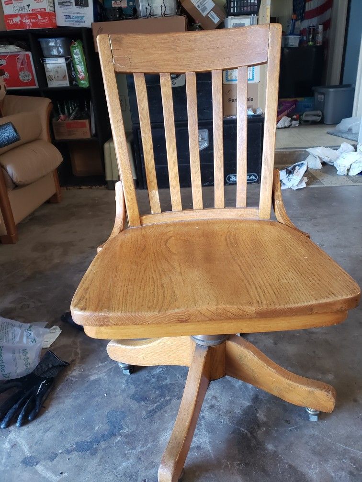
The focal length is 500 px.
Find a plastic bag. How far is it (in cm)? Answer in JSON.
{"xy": [79, 63], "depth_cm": 239.8}
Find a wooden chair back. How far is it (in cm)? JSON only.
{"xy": [191, 64], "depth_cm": 127.3}
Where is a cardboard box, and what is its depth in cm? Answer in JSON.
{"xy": [141, 26], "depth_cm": 229.2}
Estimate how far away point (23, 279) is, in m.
1.77
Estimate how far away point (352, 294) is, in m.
1.06
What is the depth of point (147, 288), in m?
1.10
